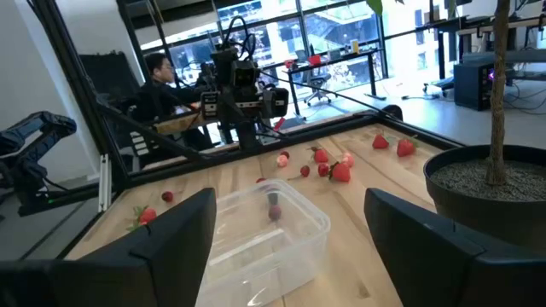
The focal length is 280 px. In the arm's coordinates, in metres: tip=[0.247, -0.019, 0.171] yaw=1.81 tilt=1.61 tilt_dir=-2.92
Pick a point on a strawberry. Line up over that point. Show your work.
Strawberry: at (339, 173)
Spot straight below the gripper: below the image
Offset right in the image ~ 0.081 m
Offset up in the image ~ 0.373 m
Image right, in the arm's axes = (cos(yaw), sin(yaw)) = (cos(1.81), sin(1.81)) = (-0.237, 0.972)
Image up, in the arm's axes = (-sin(yaw), cos(yaw)) = (-0.972, -0.237)
Move = offset right * image right + offset up * image up = 0.081 * (-0.237, 0.972) + 0.373 * (-0.972, -0.237) = (-0.382, -0.010) m
Goal = tip + move = (0.247, -0.019) + (-0.382, -0.010) = (-0.135, -0.029) m
Length of the move = sqrt((-0.382)**2 + (-0.010)**2) = 0.382 m
Already lined up (within 0.02 m)? 0.382 >= 0.02, so no
